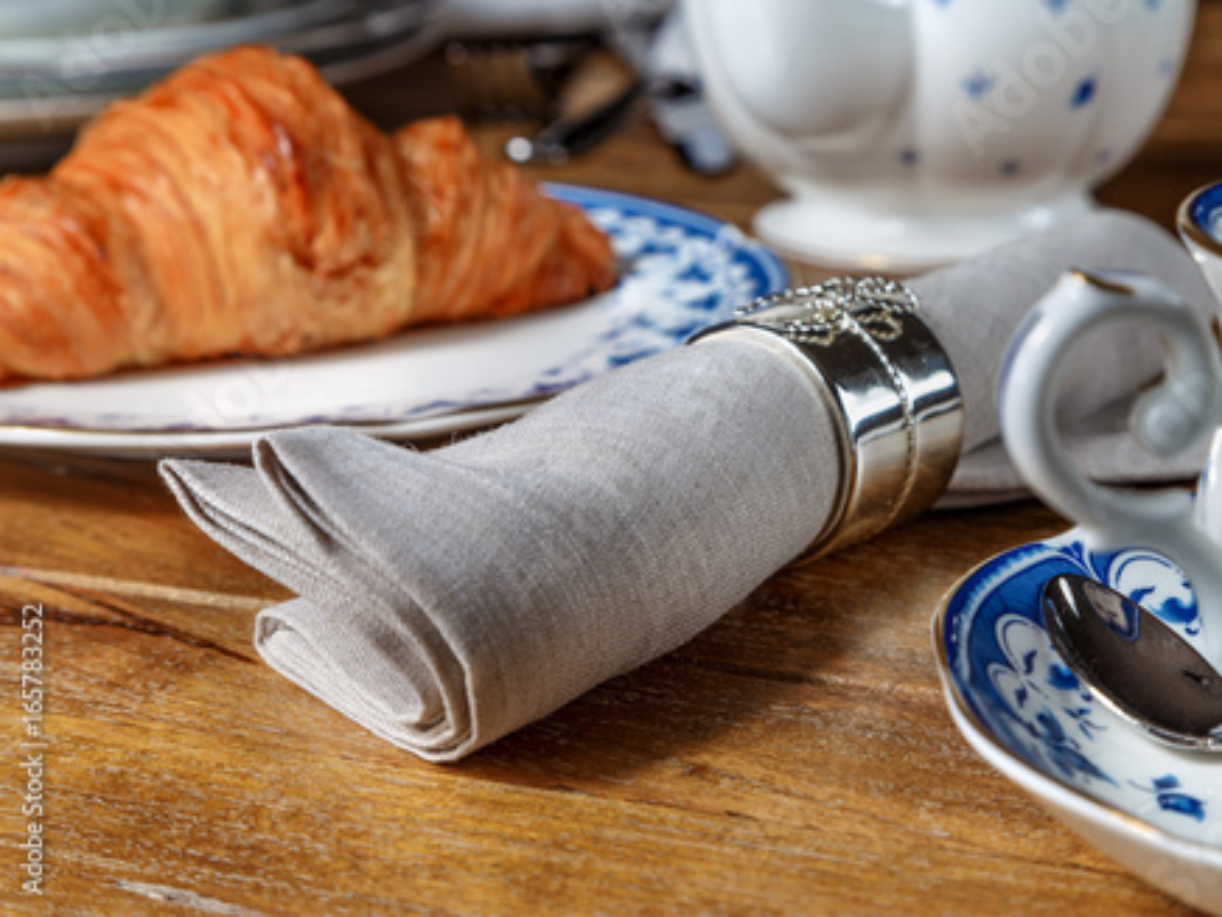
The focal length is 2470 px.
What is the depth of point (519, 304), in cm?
55.8
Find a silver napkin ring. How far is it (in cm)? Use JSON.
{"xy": [867, 396], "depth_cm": 41.7}
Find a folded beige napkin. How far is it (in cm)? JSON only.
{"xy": [618, 508], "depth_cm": 37.9}
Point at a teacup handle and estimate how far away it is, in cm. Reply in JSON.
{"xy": [1150, 424], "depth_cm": 32.6}
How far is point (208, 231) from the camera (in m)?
0.528
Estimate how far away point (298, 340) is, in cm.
53.4
